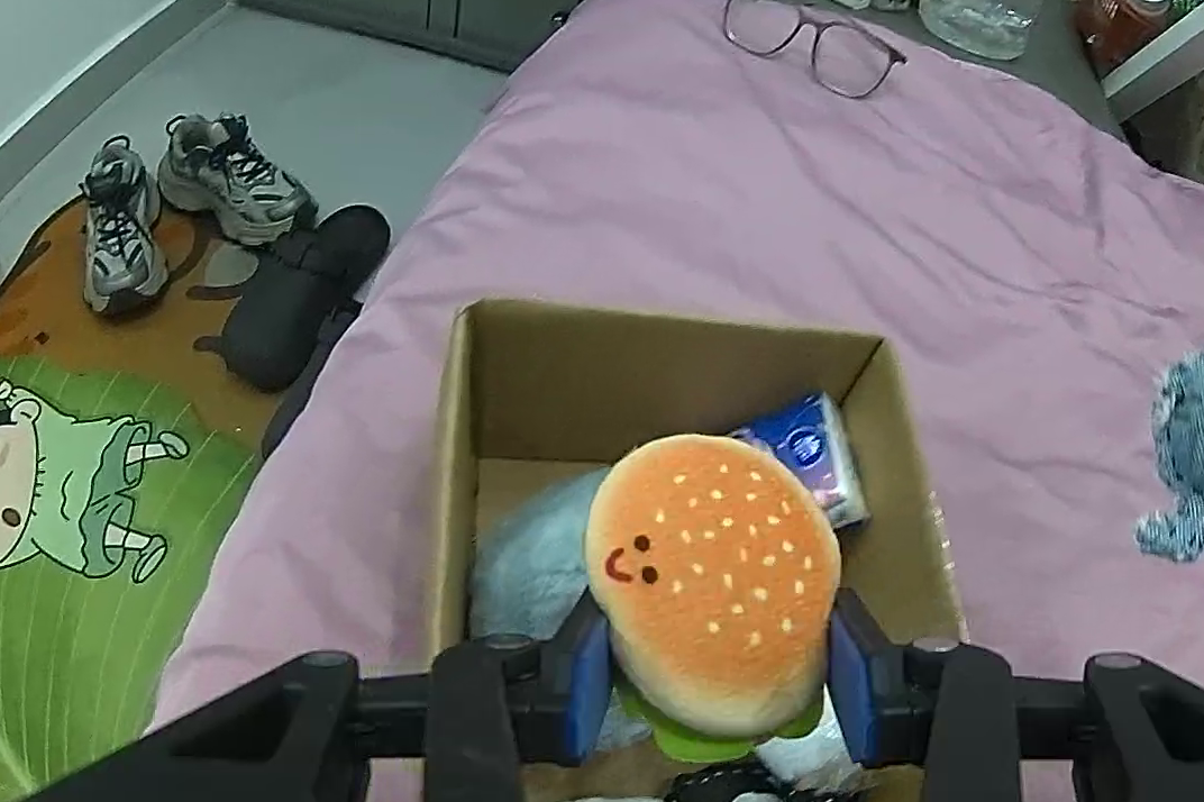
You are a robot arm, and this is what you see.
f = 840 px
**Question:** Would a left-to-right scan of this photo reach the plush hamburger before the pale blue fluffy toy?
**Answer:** no

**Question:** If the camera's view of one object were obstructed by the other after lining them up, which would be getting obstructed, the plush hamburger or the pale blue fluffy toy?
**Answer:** the pale blue fluffy toy

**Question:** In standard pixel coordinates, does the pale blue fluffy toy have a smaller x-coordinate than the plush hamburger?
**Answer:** yes

